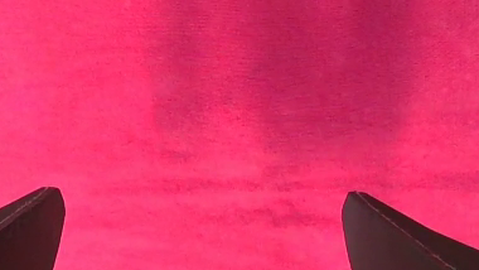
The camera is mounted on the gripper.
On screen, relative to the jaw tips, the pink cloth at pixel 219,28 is higher.
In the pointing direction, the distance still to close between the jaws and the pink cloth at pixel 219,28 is 7.1 centimeters.
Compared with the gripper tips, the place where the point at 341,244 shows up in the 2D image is lower.
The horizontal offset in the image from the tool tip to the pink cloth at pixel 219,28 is 0.7 centimeters right.
